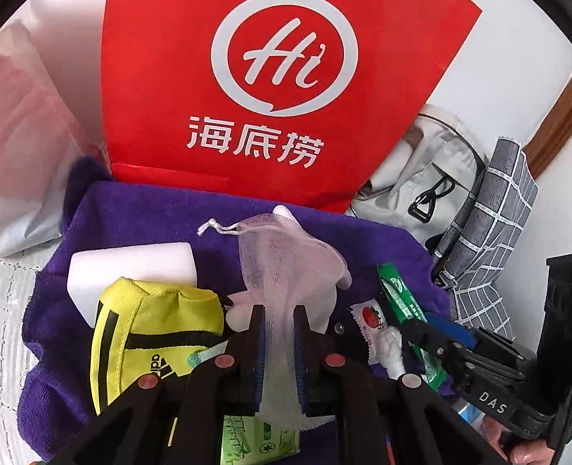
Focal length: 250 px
[request] Depth estimate for point (345, 245), please. [centimeters] Format: JSON
[reply] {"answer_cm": 24.6}
[request] Please report the distance between the lens and the white sponge block at (128, 262). [centimeters] Format: JSON
[reply] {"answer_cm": 12.0}
[request] nearer the camera? the small tomato sachet at (371, 321) or the purple towel at (140, 215)
Format: JSON
[reply] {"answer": "purple towel"}
[request] Estimate how far from the lens the red paper bag at (282, 90) is. [centimeters] Format: JSON
[reply] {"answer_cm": 13.6}
[request] how far away is the green tissue pack at (254, 442) from the camera in this shot
[centimeters] Format: JSON
[reply] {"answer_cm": 9.6}
[request] Camera-to-point (438, 142) range (centimeters)? Format: JSON
[reply] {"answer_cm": 20.8}
